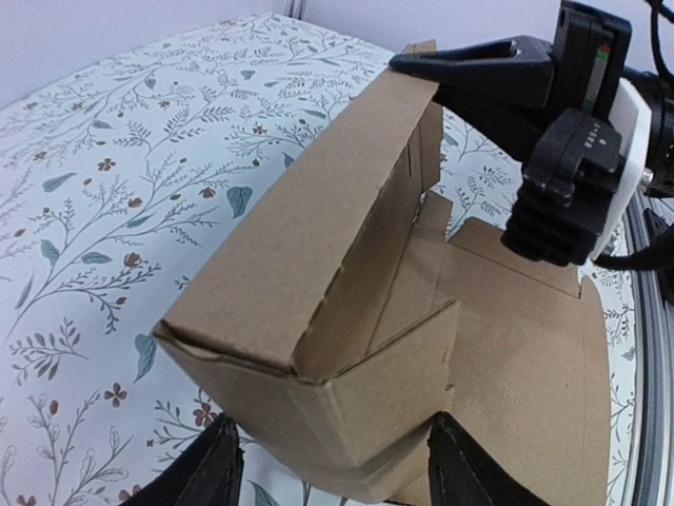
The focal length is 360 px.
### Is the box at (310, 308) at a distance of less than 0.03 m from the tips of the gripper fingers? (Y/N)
N

